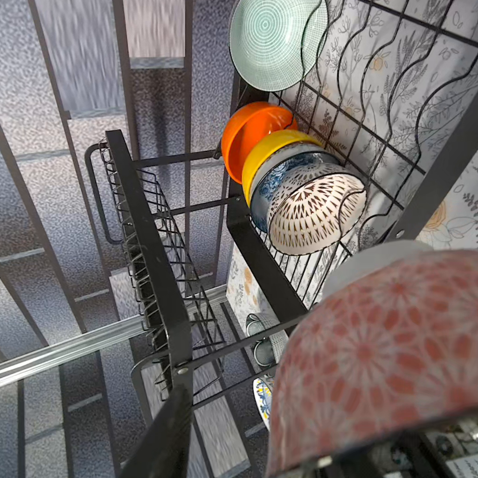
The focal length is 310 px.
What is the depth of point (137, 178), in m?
0.311
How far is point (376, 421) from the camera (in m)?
0.064
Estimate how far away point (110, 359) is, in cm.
80.4
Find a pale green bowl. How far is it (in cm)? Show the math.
Pixel: (279, 16)
Endpoints: (231, 18), (321, 39)
Size in pixels = sqrt((321 - 231)^2 + (39 - 18)^2) = 92 px
True size: about 10.6 cm
Depth = focal length * true size / size in pixels = 310 * 10.6 / 92 = 35.7 cm
